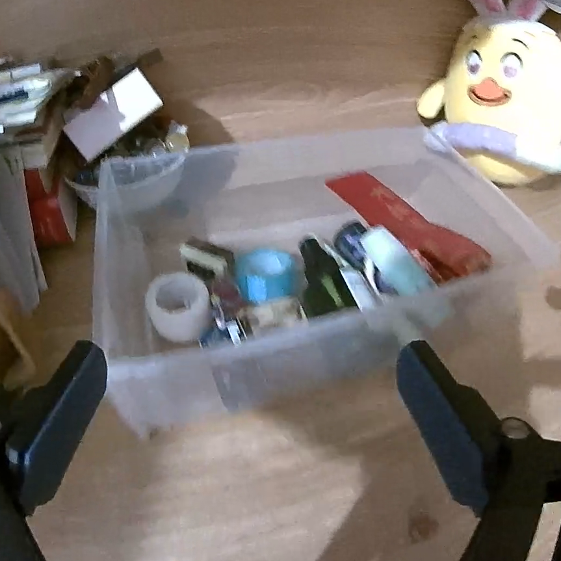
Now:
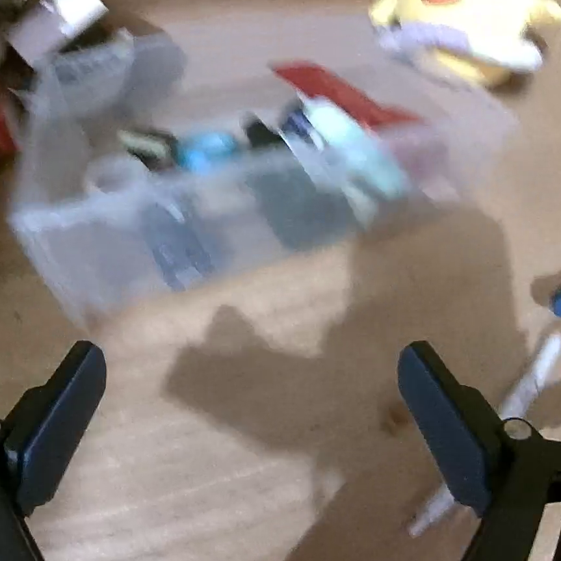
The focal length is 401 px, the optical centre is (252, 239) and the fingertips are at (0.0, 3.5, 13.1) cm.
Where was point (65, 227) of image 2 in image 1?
[141, 377]
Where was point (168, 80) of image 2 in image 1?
[222, 175]
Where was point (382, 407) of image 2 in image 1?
[412, 518]
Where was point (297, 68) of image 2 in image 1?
[350, 182]
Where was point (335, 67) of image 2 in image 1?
[386, 179]
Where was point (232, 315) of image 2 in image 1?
[284, 434]
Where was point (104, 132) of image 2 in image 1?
[160, 232]
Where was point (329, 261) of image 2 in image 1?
[375, 382]
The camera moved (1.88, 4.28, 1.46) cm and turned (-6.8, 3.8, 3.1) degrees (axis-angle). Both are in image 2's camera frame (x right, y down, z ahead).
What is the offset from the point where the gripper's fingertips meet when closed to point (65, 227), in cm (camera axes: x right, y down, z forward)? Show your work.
In image 1: (141, 377)
Lens distortion: too large to triangulate
Estimated depth ≈ 13.4 cm
Right of the camera ≈ -6.8 cm
Down from the camera ≈ -0.4 cm
From the fingertips = (right, down, depth) − fingertips = (-6.8, -0.4, 13.4) − (0.0, 3.5, 13.1) = (-6.8, -3.9, 0.3) cm
Between the fingers? no
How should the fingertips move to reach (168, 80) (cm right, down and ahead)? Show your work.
In image 1: (222, 175)
Lens distortion: too large to triangulate
Estimated depth ≈ 26.7 cm
Right of the camera ≈ -6.0 cm
Down from the camera ≈ -11.4 cm
From the fingertips = (right, down, depth) − fingertips = (-6.0, -11.4, 26.7) − (0.0, 3.5, 13.1) = (-6.0, -14.9, 13.6) cm
Between the fingers? no
